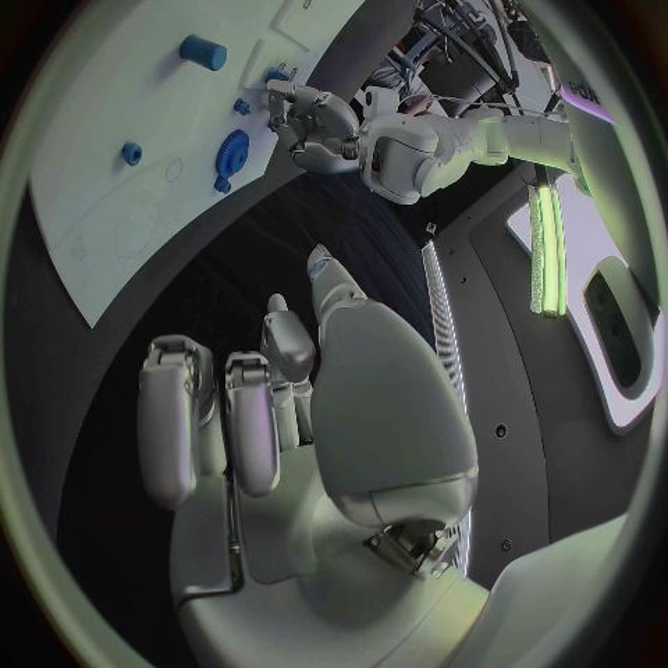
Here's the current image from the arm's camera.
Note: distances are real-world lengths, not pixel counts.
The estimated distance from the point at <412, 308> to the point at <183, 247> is 5.5 feet.
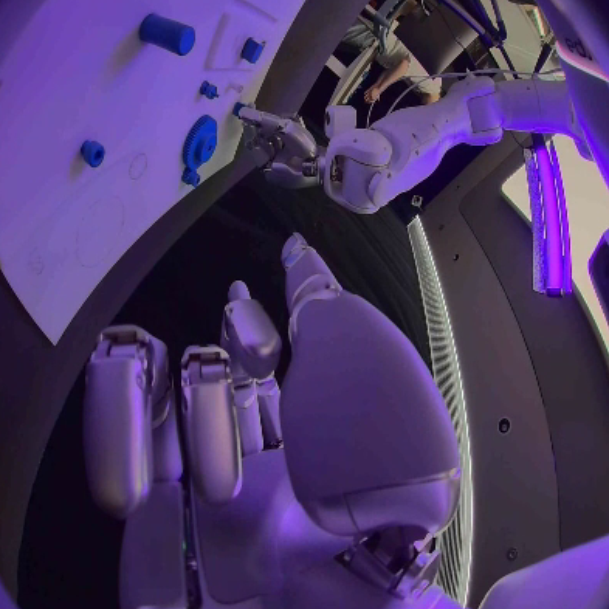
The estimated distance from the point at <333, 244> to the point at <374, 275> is 1.3 feet.
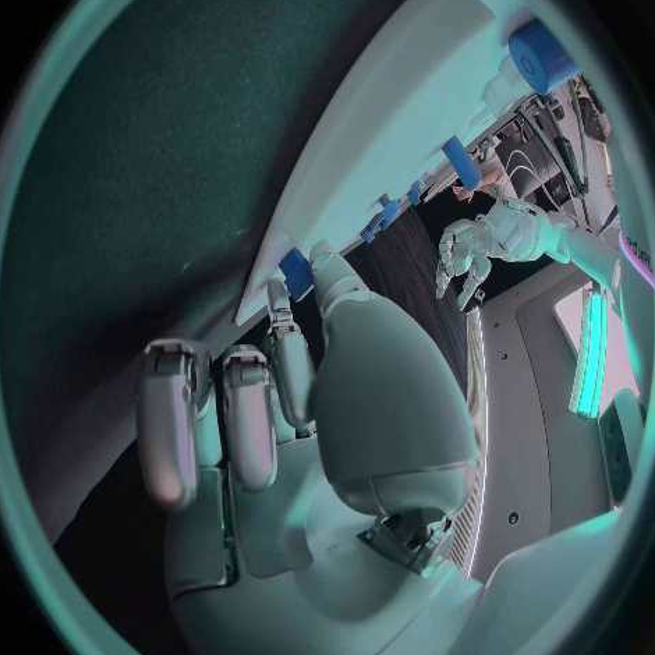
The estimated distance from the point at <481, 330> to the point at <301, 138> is 9.2 feet.
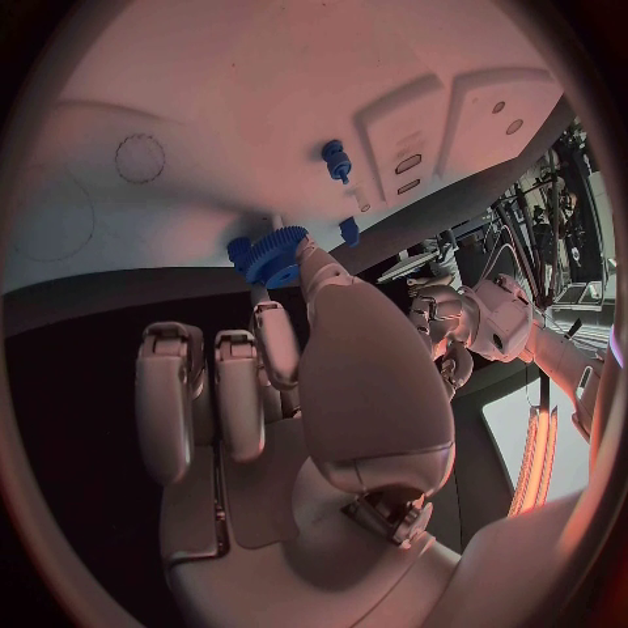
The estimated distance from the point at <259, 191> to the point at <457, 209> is 1.3 feet.
